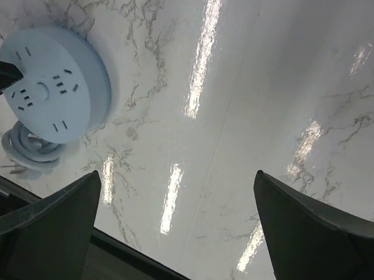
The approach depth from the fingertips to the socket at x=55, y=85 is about 4.0 inches.
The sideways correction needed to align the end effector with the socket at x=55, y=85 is 4.0 inches to the left.
